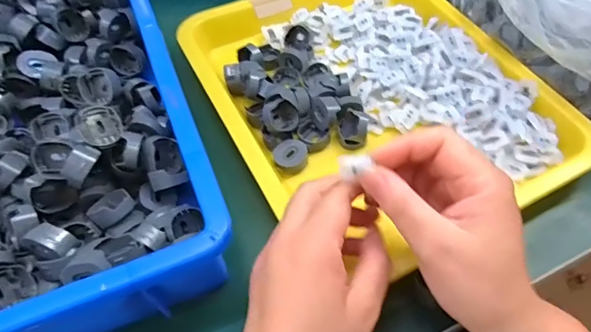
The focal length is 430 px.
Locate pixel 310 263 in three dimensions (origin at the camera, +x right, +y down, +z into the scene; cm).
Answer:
(0.9, 5.0, 21.8)

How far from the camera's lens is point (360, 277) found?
235mm

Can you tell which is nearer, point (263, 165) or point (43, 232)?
point (43, 232)

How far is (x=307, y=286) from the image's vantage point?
0.214 metres

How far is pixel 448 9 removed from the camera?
0.441 metres

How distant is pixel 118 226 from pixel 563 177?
33.1 cm

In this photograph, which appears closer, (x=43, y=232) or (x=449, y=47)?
(x=43, y=232)

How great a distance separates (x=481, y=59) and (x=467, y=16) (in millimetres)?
80

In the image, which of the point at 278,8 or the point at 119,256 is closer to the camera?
the point at 119,256

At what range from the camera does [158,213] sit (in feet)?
1.057

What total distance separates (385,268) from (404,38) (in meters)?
0.254

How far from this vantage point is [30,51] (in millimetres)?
420

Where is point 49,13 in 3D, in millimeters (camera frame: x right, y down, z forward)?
(-213, -134, 433)

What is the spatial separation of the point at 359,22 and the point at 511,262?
0.992ft

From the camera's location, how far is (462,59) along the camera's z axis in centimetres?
38.3

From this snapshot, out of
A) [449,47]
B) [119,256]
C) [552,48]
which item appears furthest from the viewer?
[449,47]

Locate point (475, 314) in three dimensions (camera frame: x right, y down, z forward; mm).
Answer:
(98, 81, 219)

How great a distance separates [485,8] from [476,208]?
279 mm

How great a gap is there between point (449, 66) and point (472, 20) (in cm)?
8.0

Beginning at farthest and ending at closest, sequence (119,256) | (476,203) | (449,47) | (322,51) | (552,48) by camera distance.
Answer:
(322,51) > (449,47) > (552,48) > (119,256) > (476,203)

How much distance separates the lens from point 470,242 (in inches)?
8.46

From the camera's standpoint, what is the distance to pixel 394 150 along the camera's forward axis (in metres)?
0.236

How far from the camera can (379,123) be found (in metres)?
0.380
